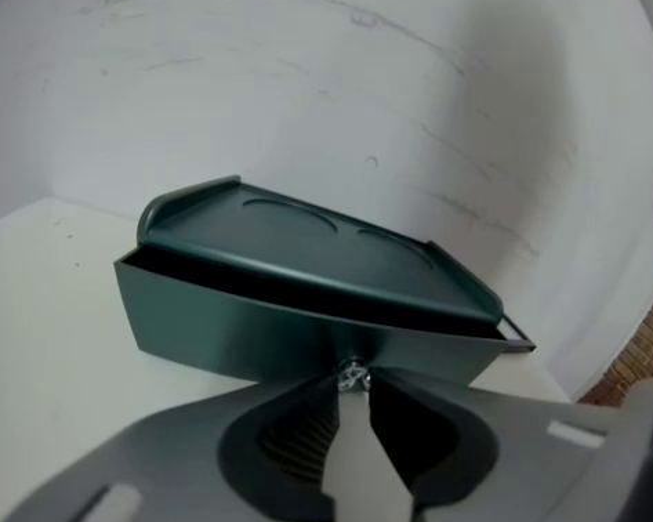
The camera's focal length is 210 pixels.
[request] Depth order question: does the box at x=301, y=298 come after the point at x=470, y=167 going away from the camera?
[reply] nope
[request] I'd like the distance from the camera to the point at x=222, y=195. Report lengths in cm.
[reply] The distance between the lens and the point at x=222, y=195 is 16.5 cm.
[request] Depth to the point at x=431, y=347, please. Report lengths in cm.
[reply] The distance from the camera to the point at x=431, y=347 is 11.0 cm.
[request] Does the camera see the point at x=511, y=229 at a greater distance than the point at x=489, y=129?
[reply] yep
[request] Of the point at x=210, y=214 and the point at x=300, y=327, which lies nearer to the camera?
[reply] Measured from the camera, the closer of the point at x=210, y=214 and the point at x=300, y=327 is the point at x=300, y=327.
[request] I'd like to know the distance between the box at x=301, y=298 and the point at x=431, y=347. Report lengths in cm.
[reply] Measured in 3D, the distance from the box at x=301, y=298 to the point at x=431, y=347 is 8.4 cm.
